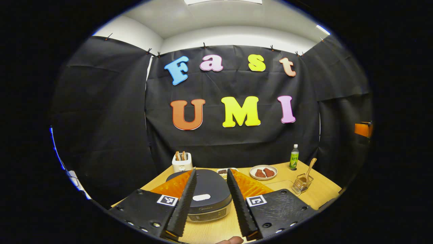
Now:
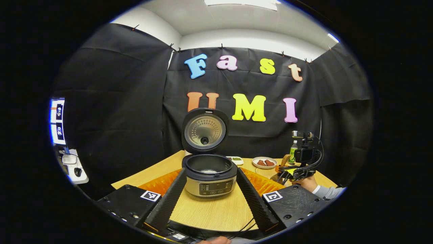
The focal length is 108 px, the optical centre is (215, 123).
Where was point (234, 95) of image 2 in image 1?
[222, 99]
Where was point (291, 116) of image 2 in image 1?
[288, 115]
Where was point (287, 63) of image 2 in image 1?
[278, 58]
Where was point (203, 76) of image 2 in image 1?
[185, 81]
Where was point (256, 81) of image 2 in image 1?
[245, 81]
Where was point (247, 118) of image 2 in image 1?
[240, 124]
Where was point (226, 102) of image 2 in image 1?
[214, 108]
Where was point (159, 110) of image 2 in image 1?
[143, 124]
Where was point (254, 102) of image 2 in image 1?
[246, 105]
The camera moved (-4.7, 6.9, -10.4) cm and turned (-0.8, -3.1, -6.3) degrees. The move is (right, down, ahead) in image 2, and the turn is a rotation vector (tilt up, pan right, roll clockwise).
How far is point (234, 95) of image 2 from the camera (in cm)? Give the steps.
Match in image 1: (222, 99)
Lens distortion: too large to triangulate
Depth by eye ≈ 95.9 cm
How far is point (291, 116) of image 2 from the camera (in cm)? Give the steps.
Match in image 1: (288, 115)
Lens distortion: too large to triangulate
Depth by eye ≈ 87.0 cm
